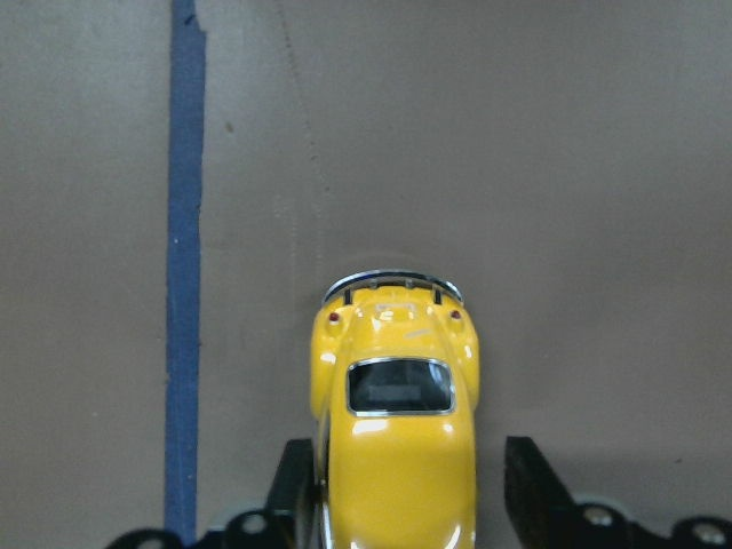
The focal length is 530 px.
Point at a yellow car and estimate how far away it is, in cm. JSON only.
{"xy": [395, 435], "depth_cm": 12.9}
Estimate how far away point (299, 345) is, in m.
0.17
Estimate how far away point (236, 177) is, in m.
0.16
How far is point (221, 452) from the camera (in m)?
0.17
